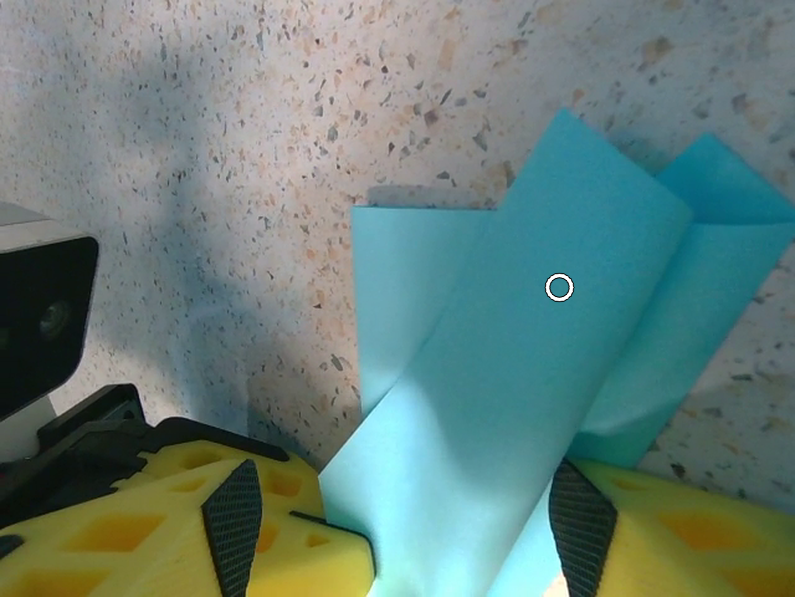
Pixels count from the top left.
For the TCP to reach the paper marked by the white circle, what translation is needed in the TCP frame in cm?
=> right by 2.4 cm; up by 4.0 cm; forward by 0.3 cm
